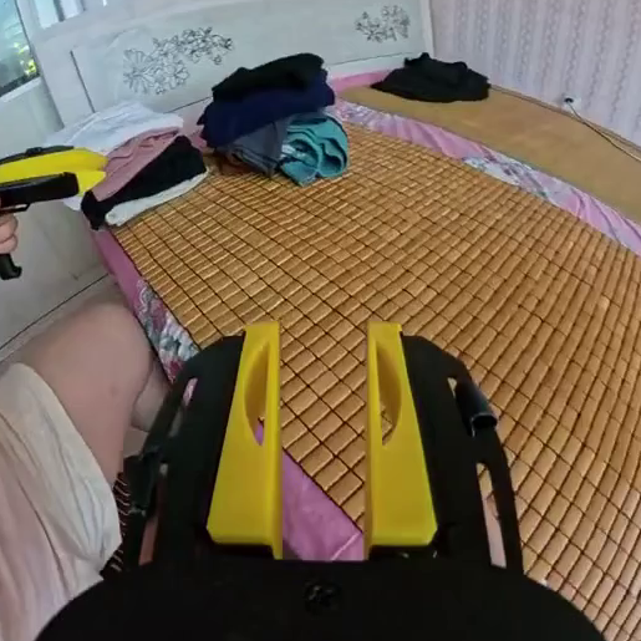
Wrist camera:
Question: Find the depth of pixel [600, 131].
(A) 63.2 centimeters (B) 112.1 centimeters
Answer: B

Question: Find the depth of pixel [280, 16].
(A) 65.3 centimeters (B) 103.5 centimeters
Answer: B

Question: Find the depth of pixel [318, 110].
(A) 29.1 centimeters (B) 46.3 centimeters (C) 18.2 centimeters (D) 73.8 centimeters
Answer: D

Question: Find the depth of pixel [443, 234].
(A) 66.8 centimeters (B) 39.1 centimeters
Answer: A

